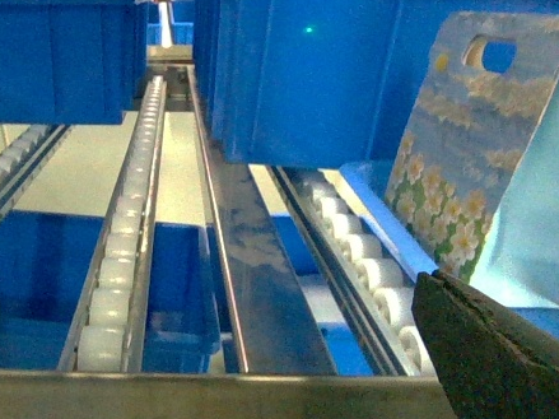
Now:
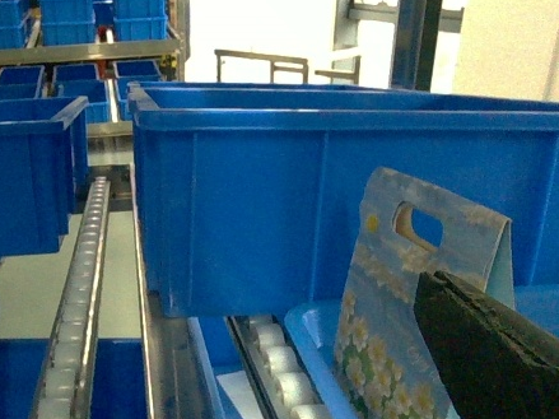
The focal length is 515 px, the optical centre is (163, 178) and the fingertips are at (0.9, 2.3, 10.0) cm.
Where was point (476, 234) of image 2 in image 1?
[553, 41]
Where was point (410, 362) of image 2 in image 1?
[465, 176]
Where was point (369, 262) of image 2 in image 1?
[433, 102]
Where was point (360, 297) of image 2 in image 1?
[420, 136]
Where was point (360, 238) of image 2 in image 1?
[427, 81]
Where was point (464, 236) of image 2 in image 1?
[539, 47]
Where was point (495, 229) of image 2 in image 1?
out of view
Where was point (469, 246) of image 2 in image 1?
[543, 54]
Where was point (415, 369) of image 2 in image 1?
[470, 181]
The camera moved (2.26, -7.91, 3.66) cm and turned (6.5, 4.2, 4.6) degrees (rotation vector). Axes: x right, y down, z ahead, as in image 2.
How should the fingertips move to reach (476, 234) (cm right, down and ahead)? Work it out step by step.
Same point in image 1: (553, 41)
Lens distortion: small
Corrected for the turn = (553, 41) rotated by (-6.5, -4.2, -4.6) degrees = (479, 80)
Disparity in y = 80 − 234 = -154 px
Pixels from centre = 80 − 178 = -98 px
Depth = (focal length × move down − pixels from centre × move ahead) ÷ disparity = (515 × (-7.91) − (-98) × 3.66) ÷ (-154) = (-4073.65 − (-358.68)) ÷ (-154) = -3714.97 ÷ (-154) = 24.1 cm
Right of the camera ≈ 14.8 cm
Down from the camera ≈ 2.7 cm
Offset = (right, down, depth) − fingertips = (14.8, 2.7, 24.1) − (0.9, 2.3, 10.0) = (13.9, 0.4, 14.1) cm
If I closed now, would that point be between the fingertips? no
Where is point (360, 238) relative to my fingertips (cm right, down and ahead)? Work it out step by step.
Same point in image 1: (427, 81)
Lens distortion: small
Corrected for the turn = (427, 81) rotated by (-6.5, -4.2, -4.6) degrees = (371, 124)
Disparity in y = 124 − 238 = -114 px
Pixels from centre = 124 − 178 = -54 px
Depth = (focal length × move down − pixels from centre × move ahead) ÷ disparity = (515 × (-7.91) − (-54) × 3.66) ÷ (-114) = (-4073.65 − (-197.64)) ÷ (-114) = -3876.01 ÷ (-114) = 34.0 cm
Right of the camera = (x − centre x) × depth ÷ focal length = (360 − 163) × 34.0 ÷ 515 = 13.0 cm
Down from the camera = (y − centre y) × depth ÷ focal length = (238 − 178) × 34.0 ÷ 515 = 4.0 cm
Offset = (right, down, depth) − fingertips = (13.0, 4.0, 34.0) − (0.9, 2.3, 10.0) = (12.1, 1.7, 24.0) cm
If I closed now, would that point be between the fingertips? no
